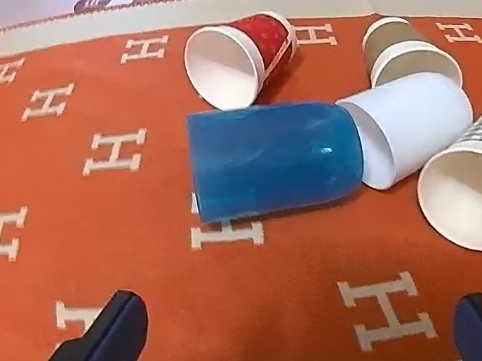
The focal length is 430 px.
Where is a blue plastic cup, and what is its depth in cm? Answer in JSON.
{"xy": [256, 160], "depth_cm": 24.6}
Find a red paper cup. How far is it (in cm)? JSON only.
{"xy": [233, 59], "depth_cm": 32.3}
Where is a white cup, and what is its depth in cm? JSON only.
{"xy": [474, 189], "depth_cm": 26.5}
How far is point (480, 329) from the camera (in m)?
0.097
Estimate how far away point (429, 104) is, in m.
0.283
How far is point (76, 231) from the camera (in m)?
0.265
